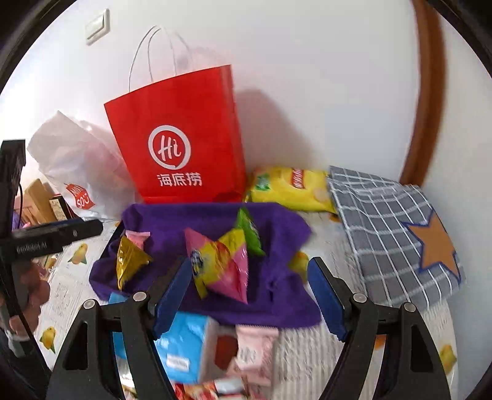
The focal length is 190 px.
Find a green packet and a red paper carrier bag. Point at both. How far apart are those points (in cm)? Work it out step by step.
Green packet: at (245, 222), depth ~ 28.2 cm
Red paper carrier bag: at (175, 128), depth ~ 26.2 cm
Offset across the image ~ 18.4 cm
Depth offset = 28.2 - 26.2 = 2.0 cm
Straight-line distance = sqrt(offset across the image**2 + depth offset**2) = sqrt(18.4**2 + 2.0**2) = 18.5 cm
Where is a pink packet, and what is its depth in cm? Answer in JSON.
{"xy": [253, 361], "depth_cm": 17.0}
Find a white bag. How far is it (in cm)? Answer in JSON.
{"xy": [93, 179], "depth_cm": 29.5}
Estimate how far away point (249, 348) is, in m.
0.182
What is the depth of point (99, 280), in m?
0.241
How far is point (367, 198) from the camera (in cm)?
35.0
